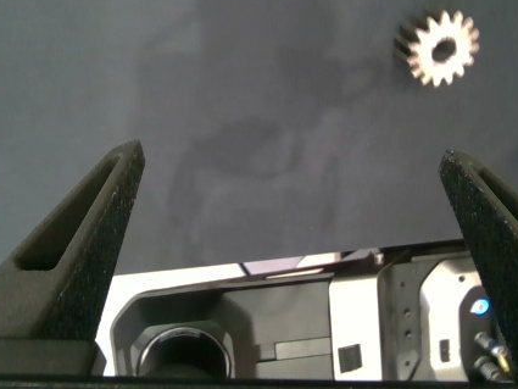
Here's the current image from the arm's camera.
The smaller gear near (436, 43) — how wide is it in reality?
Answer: Around 43 mm, I'd say.
